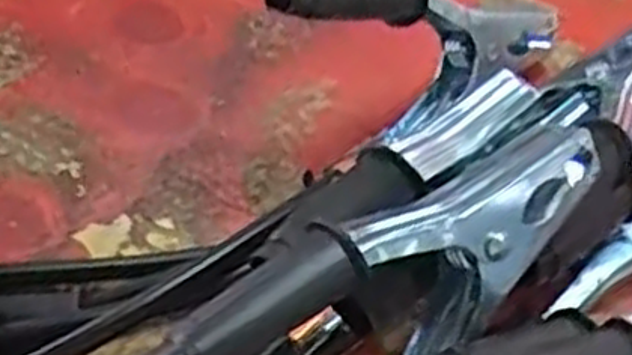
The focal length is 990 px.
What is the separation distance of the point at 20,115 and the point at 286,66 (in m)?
0.12

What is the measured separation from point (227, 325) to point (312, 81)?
0.685 ft

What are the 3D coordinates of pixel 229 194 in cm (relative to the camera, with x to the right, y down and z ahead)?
(-3.5, 0.7, 39.8)

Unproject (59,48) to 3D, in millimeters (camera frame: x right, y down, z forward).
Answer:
(-112, -56, 430)

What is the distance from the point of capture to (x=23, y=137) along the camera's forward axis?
0.40 metres

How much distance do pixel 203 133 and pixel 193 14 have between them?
2.54 inches

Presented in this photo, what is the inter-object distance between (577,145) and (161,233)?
0.17 meters

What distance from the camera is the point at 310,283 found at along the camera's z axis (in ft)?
0.81

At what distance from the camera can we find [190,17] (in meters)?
0.45

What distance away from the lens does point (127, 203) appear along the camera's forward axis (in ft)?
1.27

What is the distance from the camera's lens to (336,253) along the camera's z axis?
0.25 metres

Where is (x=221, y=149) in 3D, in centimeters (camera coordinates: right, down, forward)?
(-3.9, -1.1, 40.9)

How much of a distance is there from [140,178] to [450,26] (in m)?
0.14

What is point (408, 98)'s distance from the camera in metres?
0.42

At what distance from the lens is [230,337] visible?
0.24 metres

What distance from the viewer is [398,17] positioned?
1.225ft

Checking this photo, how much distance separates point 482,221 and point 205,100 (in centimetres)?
17.7

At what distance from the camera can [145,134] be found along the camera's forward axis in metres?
0.41
